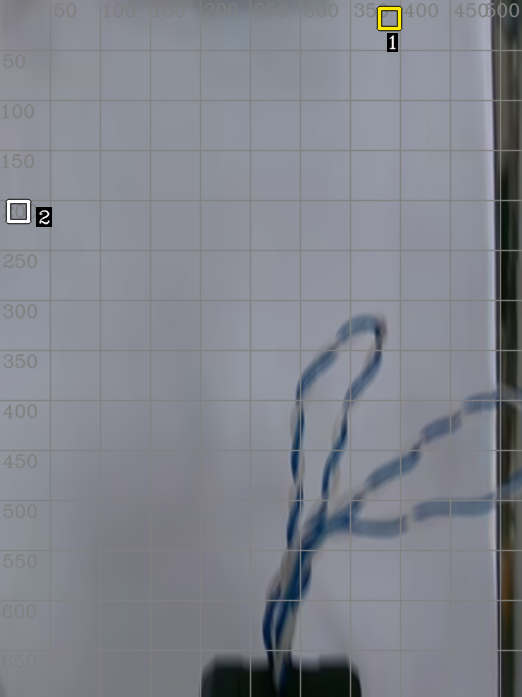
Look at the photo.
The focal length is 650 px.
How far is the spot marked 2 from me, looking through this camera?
~6.0 inches
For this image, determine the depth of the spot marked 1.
~5.6 inches
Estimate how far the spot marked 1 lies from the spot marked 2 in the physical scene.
~3.7 inches
